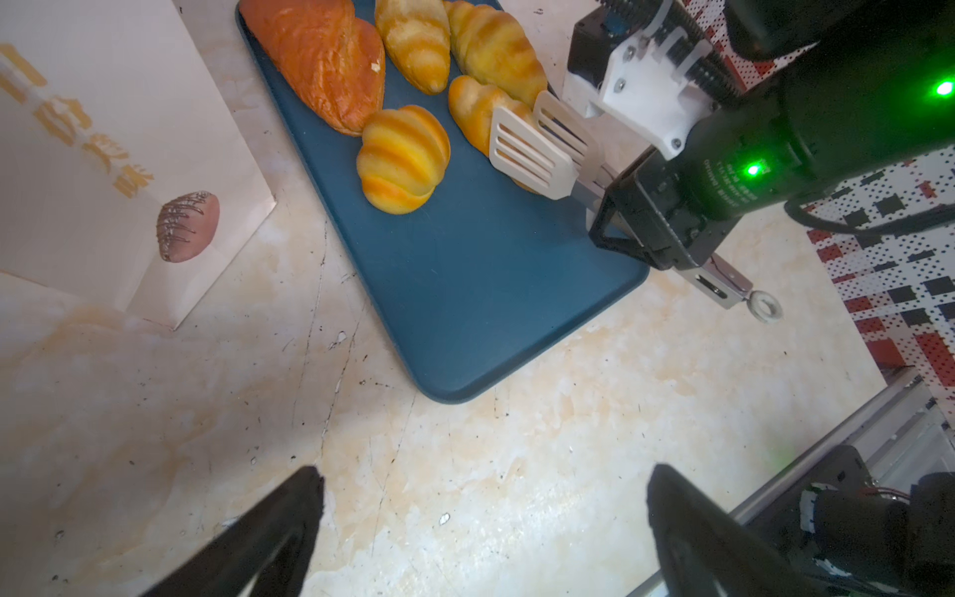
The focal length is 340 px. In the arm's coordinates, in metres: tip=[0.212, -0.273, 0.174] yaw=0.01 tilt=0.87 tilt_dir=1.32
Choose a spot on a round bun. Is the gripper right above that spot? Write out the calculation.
Round bun: pixel (403, 157)
Spot straight below the gripper: (414, 453)
Error right in the image ≈ -0.028 m
Error up in the image ≈ 0.192 m
Image right, in the arm's axes = (cos(yaw), sin(yaw)) = (cos(0.01), sin(0.01)) = (1.000, 0.010)
Image up, in the arm's axes = (-sin(yaw), cos(yaw)) = (-0.010, 1.000)
Move = error right · image right + error up · image up = -0.028 · (1.000, 0.010) + 0.192 · (-0.010, 1.000) = (-0.030, 0.192) m
New position = tip + move = (0.212, -0.273) + (-0.030, 0.192) = (0.182, -0.081) m
Length of the move = √((-0.030)² + 0.192²) = 0.194 m
Lined up (within 0.02 m)? 0.194 ≥ 0.02, so no
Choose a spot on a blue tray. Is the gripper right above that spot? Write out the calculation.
Blue tray: pixel (491, 289)
Spot straight below the gripper: (414, 453)
Error right in the image ≈ 0.056 m
Error up in the image ≈ 0.121 m
Image right, in the arm's axes = (cos(yaw), sin(yaw)) = (cos(0.01), sin(0.01)) = (1.000, 0.010)
Image up, in the arm's axes = (-sin(yaw), cos(yaw)) = (-0.010, 1.000)
Move = error right · image right + error up · image up = 0.056 · (1.000, 0.010) + 0.121 · (-0.010, 1.000) = (0.055, 0.122) m
New position = tip + move = (0.212, -0.273) + (0.055, 0.122) = (0.267, -0.151) m
Length of the move = √(0.055² + 0.122²) = 0.134 m
Lined up (within 0.02 m)? 0.134 ≥ 0.02, so no
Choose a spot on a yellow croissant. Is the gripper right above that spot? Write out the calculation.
Yellow croissant: pixel (473, 106)
Spot straight below the gripper: (414, 453)
Error right in the image ≈ 0.029 m
Error up in the image ≈ 0.272 m
Image right, in the arm's axes = (cos(yaw), sin(yaw)) = (cos(0.01), sin(0.01)) = (1.000, 0.010)
Image up, in the arm's axes = (-sin(yaw), cos(yaw)) = (-0.010, 1.000)
Move = error right · image right + error up · image up = 0.029 · (1.000, 0.010) + 0.272 · (-0.010, 1.000) = (0.026, 0.272) m
New position = tip + move = (0.212, -0.273) + (0.026, 0.272) = (0.238, -0.001) m
Length of the move = √(0.026² + 0.272²) = 0.273 m
Lined up (within 0.02 m)? 0.273 ≥ 0.02, so no
